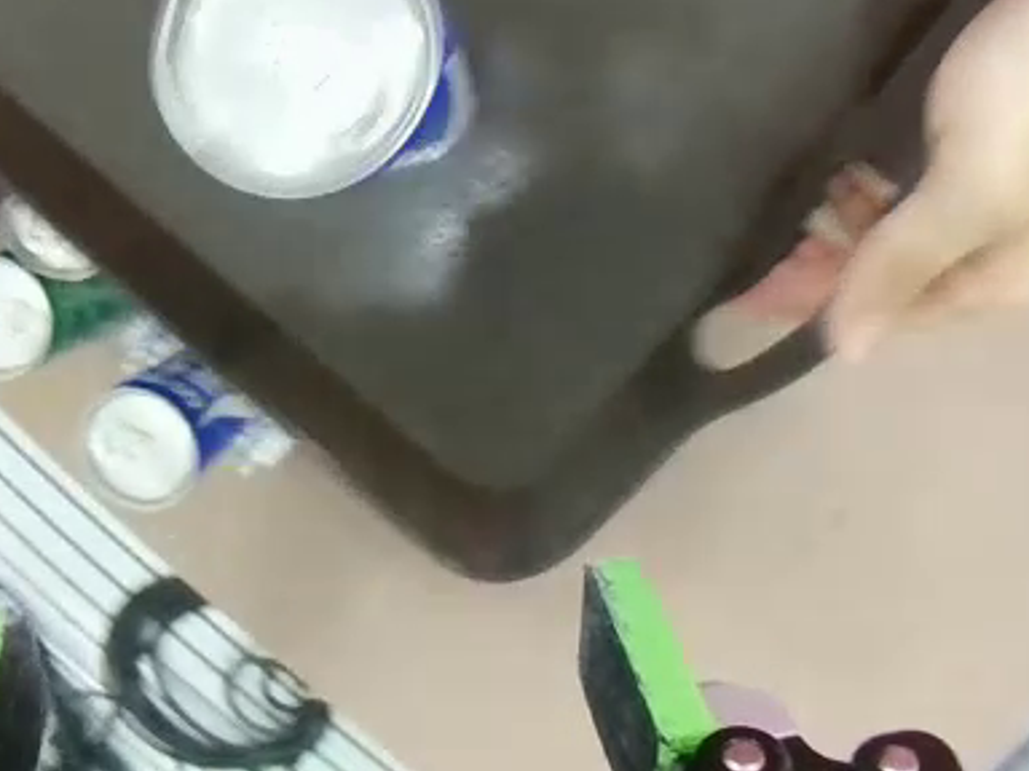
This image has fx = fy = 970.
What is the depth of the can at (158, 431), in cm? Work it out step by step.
Real span: about 4.7 cm
Edges: (116, 389), (199, 472)
Span in pixels = sqrt((199 - 116)^2 + (472 - 389)^2) = 117 px
Depth = focal length * real span / span in pixels = 970 * 4.7 / 117 = 39.0 cm
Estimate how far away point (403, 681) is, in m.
0.539
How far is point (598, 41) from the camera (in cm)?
32.4
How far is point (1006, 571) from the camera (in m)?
0.472
